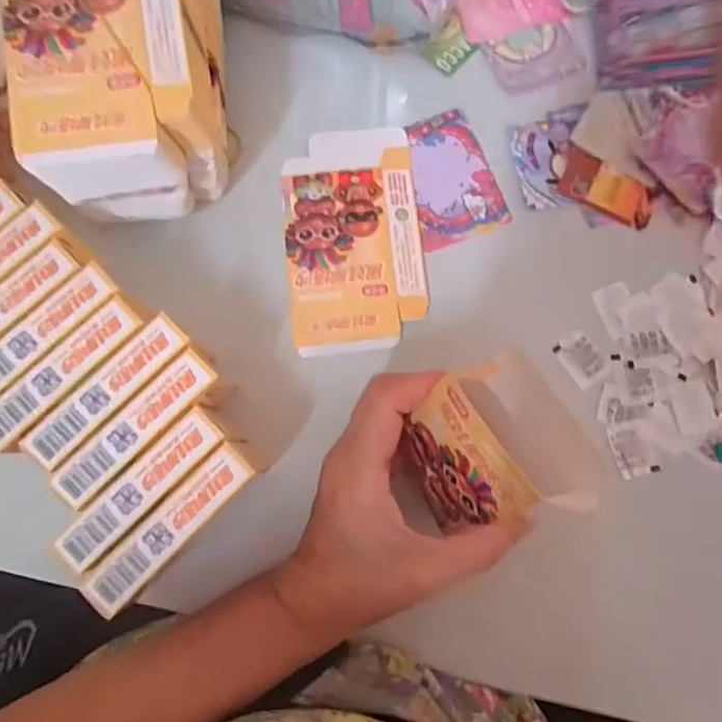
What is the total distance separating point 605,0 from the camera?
0.306 meters

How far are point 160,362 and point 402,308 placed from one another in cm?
14.4

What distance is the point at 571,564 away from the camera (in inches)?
14.32

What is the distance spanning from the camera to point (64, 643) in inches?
16.16

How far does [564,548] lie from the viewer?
366mm

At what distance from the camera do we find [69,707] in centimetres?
27.1

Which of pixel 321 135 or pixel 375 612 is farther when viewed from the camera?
pixel 321 135

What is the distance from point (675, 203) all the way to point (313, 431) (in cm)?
26.9

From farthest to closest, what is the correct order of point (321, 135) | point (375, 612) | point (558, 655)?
point (321, 135) → point (558, 655) → point (375, 612)

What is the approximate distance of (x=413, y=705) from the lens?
0.979ft

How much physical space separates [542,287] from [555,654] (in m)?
0.216

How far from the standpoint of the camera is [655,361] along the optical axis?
36.7cm

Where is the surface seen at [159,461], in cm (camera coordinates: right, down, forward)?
(-9.4, 4.7, 29.2)

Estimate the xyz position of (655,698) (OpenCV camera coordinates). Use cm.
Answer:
(15.9, 18.2, 33.4)

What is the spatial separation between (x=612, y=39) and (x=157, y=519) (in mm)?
334

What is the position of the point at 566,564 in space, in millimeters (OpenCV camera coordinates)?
(122, 120, 365)

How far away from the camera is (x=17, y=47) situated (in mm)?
287

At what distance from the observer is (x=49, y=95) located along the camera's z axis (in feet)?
0.929

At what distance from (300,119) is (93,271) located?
172 millimetres

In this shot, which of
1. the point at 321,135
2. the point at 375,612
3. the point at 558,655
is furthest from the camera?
the point at 321,135

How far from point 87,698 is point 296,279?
23.2cm

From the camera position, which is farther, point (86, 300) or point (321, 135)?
point (321, 135)

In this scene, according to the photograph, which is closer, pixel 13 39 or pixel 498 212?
pixel 13 39
